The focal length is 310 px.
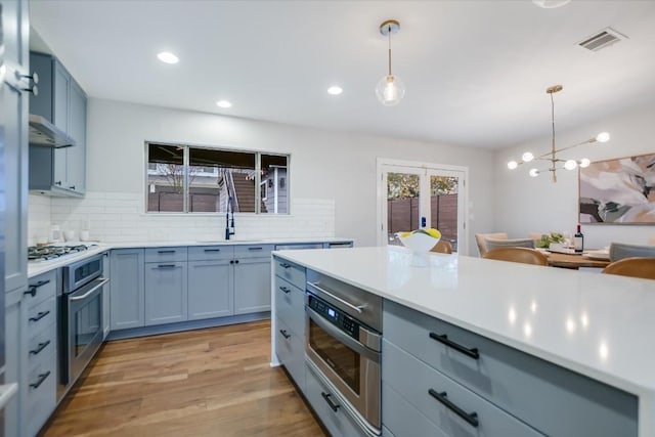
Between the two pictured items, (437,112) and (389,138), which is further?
(389,138)

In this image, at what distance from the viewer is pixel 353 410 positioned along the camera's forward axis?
4.22 ft

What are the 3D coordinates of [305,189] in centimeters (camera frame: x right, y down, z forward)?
(-32, -41, 441)

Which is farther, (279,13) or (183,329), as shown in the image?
(183,329)

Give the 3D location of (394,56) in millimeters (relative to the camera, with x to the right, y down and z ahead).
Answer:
(565, -1362, 2572)

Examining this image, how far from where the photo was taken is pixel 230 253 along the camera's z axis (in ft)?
11.0

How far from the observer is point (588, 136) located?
4496 millimetres

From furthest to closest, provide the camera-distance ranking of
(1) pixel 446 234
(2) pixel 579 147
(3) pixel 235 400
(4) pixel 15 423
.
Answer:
(1) pixel 446 234, (2) pixel 579 147, (3) pixel 235 400, (4) pixel 15 423

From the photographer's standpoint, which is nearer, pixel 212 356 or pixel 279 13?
pixel 279 13

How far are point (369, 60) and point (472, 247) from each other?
14.4 feet

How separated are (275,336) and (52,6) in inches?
106

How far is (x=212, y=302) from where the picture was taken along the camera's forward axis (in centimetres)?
328

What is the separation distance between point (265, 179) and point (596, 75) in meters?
3.82

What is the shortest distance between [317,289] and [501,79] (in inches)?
112

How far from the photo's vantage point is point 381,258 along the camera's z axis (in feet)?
6.64

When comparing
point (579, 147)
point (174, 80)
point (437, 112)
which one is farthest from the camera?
point (579, 147)

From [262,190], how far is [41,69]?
7.95 feet

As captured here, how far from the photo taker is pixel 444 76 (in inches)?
116

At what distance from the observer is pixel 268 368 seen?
2.37 m

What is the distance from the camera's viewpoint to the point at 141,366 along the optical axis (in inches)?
95.4

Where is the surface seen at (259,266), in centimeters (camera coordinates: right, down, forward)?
(-78, 55, 350)

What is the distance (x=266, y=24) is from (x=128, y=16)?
922mm

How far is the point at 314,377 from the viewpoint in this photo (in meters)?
1.70
